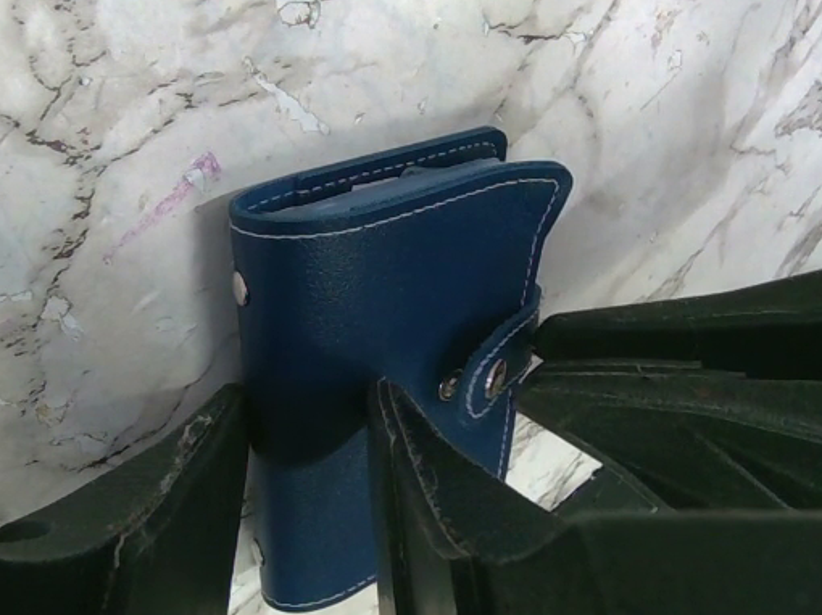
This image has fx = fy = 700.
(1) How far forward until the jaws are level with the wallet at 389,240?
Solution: 0.013 metres more.
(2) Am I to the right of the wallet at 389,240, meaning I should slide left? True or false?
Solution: false
